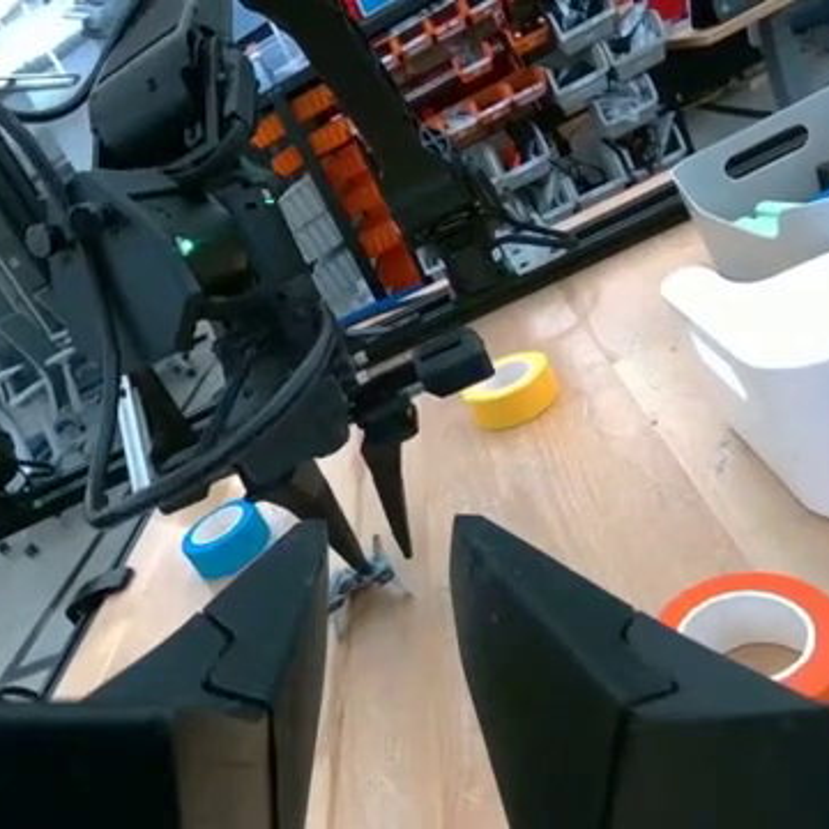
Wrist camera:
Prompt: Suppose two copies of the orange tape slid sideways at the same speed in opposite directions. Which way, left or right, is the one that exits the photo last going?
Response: left

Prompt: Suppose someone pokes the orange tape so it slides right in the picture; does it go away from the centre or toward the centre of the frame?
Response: away from the centre

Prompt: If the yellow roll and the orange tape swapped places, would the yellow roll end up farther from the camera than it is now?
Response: no

